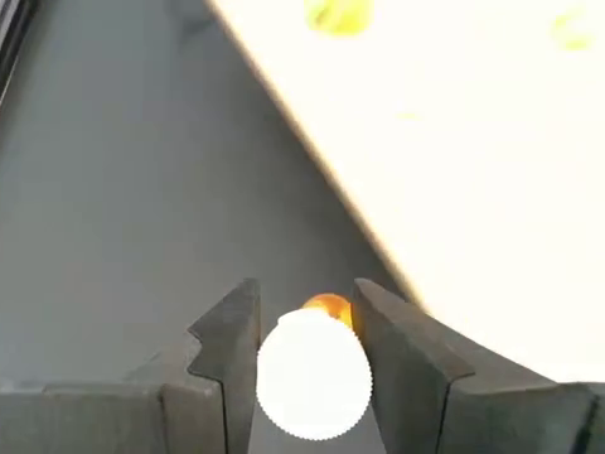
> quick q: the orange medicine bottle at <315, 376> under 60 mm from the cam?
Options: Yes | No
No
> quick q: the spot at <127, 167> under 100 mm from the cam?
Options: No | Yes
No
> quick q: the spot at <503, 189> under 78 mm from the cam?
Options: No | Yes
No
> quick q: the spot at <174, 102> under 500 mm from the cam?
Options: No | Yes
Yes
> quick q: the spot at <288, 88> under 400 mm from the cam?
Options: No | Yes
Yes
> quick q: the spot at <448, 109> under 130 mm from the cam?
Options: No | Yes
No
